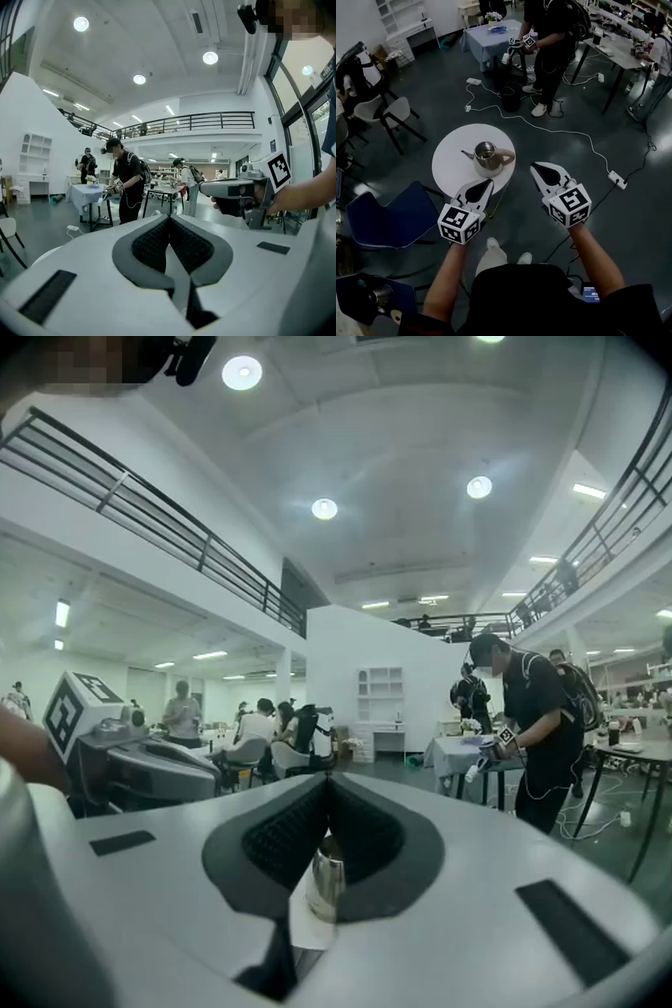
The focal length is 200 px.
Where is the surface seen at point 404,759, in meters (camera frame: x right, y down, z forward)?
(1.458, 1.828, 3.873)

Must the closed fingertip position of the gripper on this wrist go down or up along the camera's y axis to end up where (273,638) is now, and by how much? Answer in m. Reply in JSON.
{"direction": "up", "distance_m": 0.792}

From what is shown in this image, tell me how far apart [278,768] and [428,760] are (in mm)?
1628

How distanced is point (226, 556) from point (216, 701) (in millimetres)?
5643

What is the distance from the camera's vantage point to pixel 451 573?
654.5 cm

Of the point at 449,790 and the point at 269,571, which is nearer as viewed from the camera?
the point at 449,790

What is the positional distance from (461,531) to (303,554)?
4898 millimetres

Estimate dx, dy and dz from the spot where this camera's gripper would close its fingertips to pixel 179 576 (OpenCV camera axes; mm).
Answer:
(-2304, -1506, 2192)

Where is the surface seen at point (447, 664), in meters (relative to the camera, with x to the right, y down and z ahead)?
(2.498, -0.165, 4.174)

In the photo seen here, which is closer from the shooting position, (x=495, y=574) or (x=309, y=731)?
(x=309, y=731)

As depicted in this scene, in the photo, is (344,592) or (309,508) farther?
(344,592)

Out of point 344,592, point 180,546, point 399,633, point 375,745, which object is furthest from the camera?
point 344,592

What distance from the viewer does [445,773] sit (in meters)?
1.34

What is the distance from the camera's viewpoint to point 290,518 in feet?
14.11

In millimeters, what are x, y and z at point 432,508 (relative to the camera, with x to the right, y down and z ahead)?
(2633, -4384, 4188)

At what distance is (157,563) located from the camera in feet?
6.42

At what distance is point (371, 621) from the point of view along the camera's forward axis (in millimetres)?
4784

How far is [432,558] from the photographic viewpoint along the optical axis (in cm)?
598.9

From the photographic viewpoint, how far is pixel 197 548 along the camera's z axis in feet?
8.26

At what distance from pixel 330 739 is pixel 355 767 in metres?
0.73

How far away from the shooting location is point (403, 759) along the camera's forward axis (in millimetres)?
3952

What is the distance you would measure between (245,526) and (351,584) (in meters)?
4.36

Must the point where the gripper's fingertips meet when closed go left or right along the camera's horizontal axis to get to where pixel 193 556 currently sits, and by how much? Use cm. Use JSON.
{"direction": "left", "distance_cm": 224.6}

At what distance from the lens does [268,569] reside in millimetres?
4526

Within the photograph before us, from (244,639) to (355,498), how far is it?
4.39 metres

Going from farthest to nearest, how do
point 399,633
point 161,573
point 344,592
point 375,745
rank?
1. point 344,592
2. point 399,633
3. point 375,745
4. point 161,573

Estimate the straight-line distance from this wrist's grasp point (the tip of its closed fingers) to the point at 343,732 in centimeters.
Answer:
437.6
